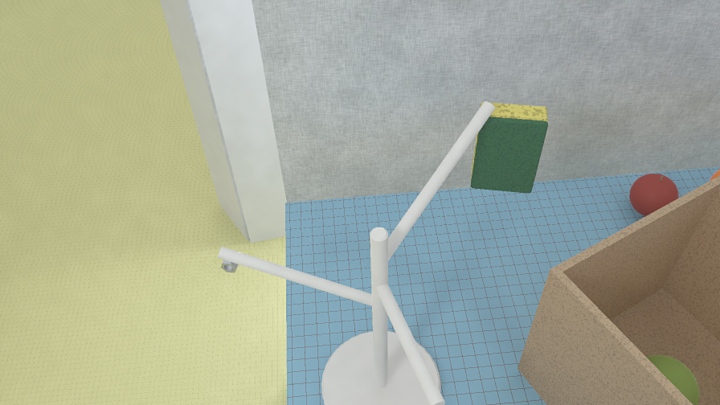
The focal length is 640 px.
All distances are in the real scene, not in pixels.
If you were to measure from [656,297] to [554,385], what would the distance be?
241mm

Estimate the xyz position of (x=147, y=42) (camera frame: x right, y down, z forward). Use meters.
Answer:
(-0.861, -0.646, 2.598)

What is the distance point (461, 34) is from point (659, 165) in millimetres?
517

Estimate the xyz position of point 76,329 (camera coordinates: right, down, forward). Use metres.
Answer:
(-0.760, 0.339, 1.720)

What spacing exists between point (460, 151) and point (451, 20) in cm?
36.6

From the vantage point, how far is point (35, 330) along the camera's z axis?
1721 millimetres

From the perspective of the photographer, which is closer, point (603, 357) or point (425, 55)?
point (603, 357)

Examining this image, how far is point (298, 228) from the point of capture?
3.275ft

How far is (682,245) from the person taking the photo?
2.690ft

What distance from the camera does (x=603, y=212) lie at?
100.1 centimetres

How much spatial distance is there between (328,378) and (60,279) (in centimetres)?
130.2

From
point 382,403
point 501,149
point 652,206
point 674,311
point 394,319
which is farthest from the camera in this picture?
point 652,206

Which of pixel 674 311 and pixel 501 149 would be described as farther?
pixel 674 311

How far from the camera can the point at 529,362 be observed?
2.605ft

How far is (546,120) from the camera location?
654 millimetres

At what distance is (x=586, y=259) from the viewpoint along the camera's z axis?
67.6 cm

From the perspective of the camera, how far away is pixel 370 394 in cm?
79.9

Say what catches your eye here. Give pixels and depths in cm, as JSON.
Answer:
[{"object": "sponge", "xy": [509, 148], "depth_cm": 68.0}]
